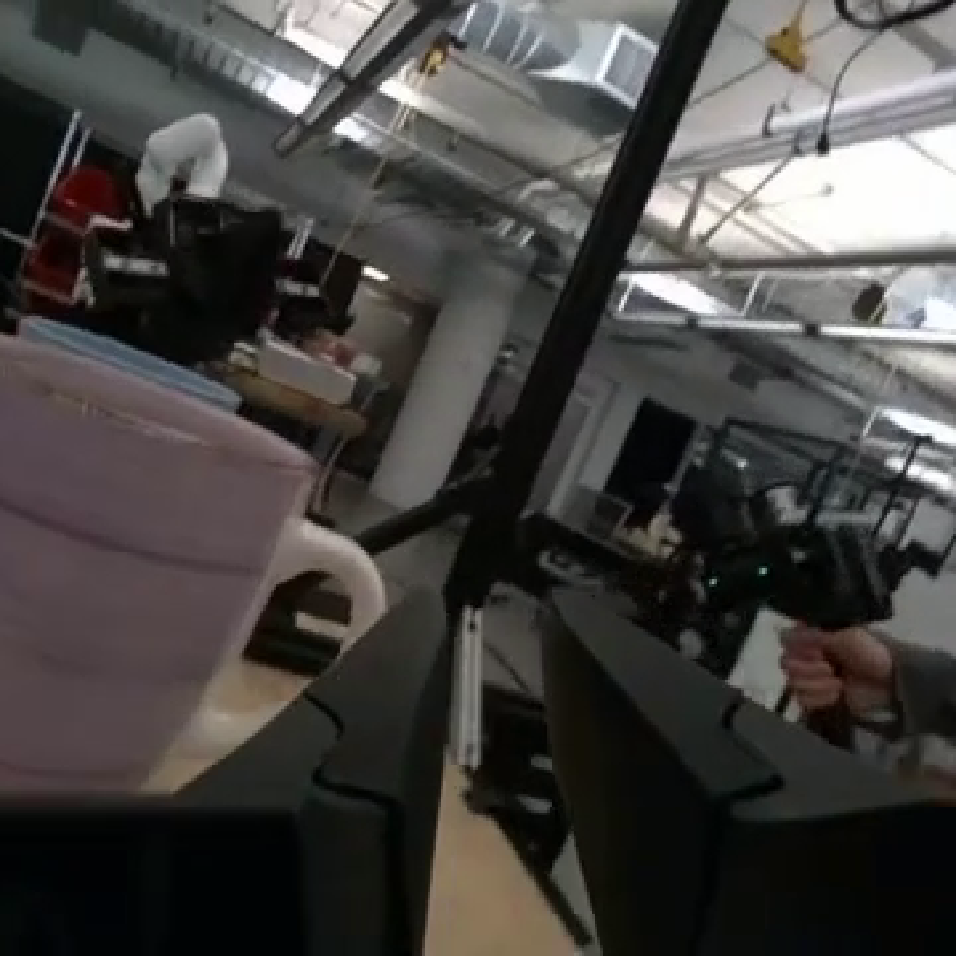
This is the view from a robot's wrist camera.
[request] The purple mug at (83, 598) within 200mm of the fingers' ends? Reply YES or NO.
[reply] YES
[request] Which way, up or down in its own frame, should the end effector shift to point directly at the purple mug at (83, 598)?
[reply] down
